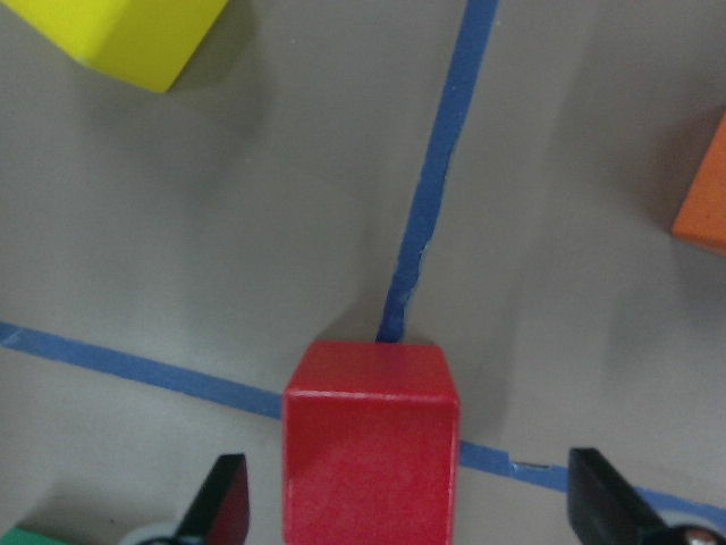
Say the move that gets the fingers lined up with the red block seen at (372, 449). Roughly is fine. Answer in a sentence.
The planar move that aligns the end effector with the red block seen at (372, 449) is 0.01 m to the left and 0.01 m up.
